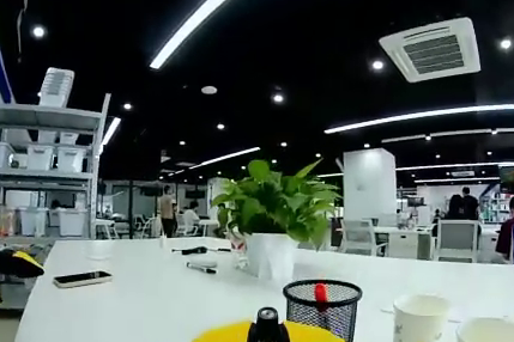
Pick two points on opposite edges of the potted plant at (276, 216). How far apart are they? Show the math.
Real size ≈ 28.1 cm
Edges: (245, 237), (326, 184)
Size in the image = √((326 - 245)² + (237 - 184)²) = 97 px
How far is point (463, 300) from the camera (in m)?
0.380
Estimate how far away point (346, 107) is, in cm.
371.6
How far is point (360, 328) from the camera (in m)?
0.349
